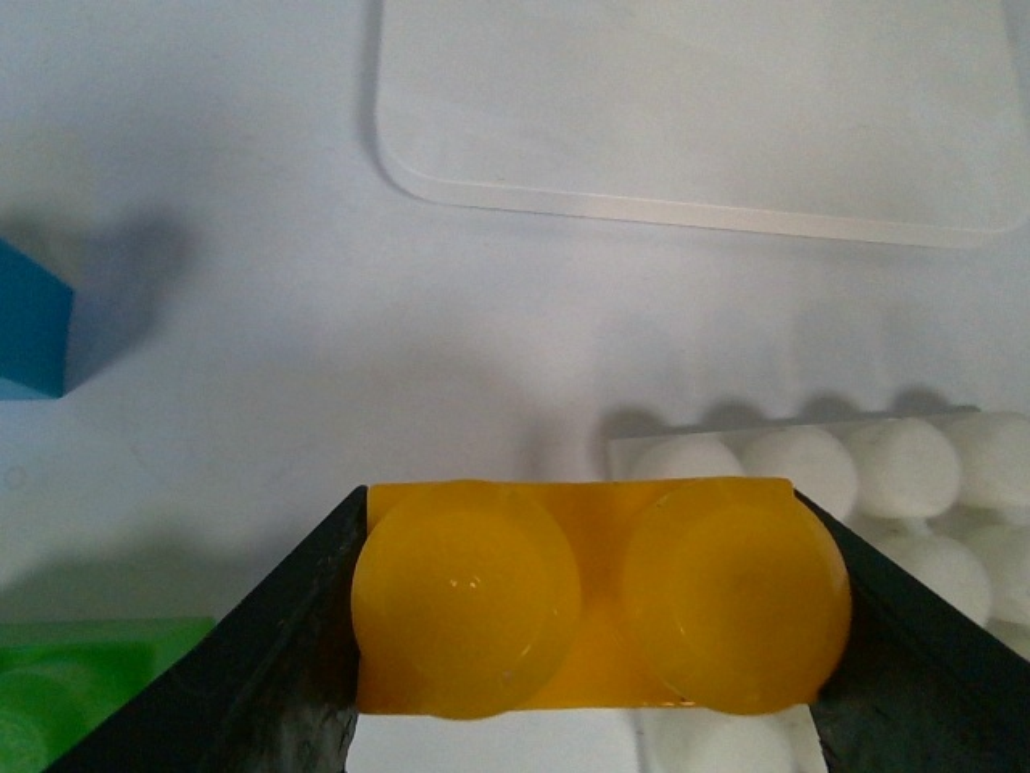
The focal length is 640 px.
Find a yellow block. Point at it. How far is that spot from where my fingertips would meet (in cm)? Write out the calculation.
Where the fingertips would meet: pixel (578, 513), depth ≈ 10.2 cm
Yellow block: pixel (502, 596), depth ≈ 7.3 cm
Forward = object depth − fingertip depth = 7.3 − 10.2 = -2.9 cm
Right of the fingertips ≈ -1.1 cm
Down from the fingertips ≈ 0.4 cm
Straight-line distance = √(forward² + right² + down²) = √((-2.9)² + (-1.1)² + 0.4²) = 3.1 cm
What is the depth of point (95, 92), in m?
0.188
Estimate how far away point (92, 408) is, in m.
0.166
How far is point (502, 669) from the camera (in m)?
0.072
